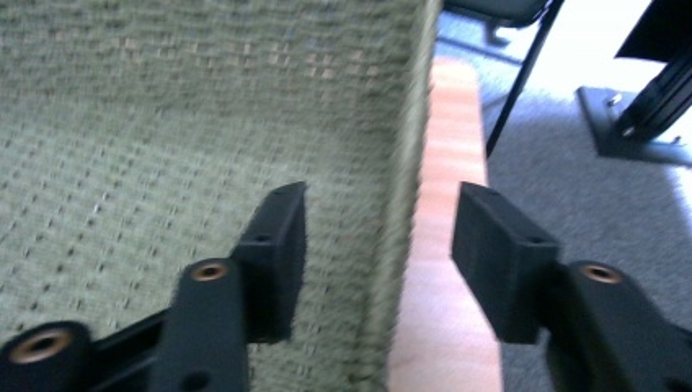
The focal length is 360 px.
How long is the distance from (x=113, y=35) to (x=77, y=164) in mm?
98

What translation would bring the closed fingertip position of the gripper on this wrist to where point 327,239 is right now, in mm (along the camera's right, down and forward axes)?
(-20, 18, 104)

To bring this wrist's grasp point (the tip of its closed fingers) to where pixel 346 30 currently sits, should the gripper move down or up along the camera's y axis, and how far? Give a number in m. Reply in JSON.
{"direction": "up", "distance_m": 0.098}

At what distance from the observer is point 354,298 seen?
0.630 ft

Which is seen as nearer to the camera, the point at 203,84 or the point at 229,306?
the point at 229,306

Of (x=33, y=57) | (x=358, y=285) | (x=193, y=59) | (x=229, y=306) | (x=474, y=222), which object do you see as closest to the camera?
(x=229, y=306)

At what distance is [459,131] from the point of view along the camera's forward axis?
0.266m

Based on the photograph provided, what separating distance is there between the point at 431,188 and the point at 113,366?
0.670 feet

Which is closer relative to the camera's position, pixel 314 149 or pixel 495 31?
pixel 314 149

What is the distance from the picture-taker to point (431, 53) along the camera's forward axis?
123 millimetres

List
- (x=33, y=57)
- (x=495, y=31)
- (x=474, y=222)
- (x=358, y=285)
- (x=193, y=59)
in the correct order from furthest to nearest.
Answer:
(x=495, y=31) → (x=33, y=57) → (x=193, y=59) → (x=358, y=285) → (x=474, y=222)

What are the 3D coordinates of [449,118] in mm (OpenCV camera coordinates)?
(81, -61, 274)

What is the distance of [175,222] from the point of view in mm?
226

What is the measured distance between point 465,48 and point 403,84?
1238 millimetres

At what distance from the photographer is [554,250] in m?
0.072

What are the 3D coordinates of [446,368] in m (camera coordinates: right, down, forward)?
(0.051, 0.085, 0.176)

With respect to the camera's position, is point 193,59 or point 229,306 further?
point 193,59

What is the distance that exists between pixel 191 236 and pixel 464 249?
0.580 ft

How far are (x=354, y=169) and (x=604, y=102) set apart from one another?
49.37 inches

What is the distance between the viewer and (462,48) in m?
1.282

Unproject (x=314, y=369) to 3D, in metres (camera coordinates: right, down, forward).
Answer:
(-0.015, 0.084, 0.172)

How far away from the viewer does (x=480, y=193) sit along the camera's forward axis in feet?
0.314

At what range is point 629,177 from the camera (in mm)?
985

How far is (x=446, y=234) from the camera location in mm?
218

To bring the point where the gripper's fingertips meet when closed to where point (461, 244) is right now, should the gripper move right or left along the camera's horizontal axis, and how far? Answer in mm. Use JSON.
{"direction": "right", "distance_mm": 25}

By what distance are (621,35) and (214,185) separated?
172.0 cm

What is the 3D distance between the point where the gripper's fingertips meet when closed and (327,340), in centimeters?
9.5
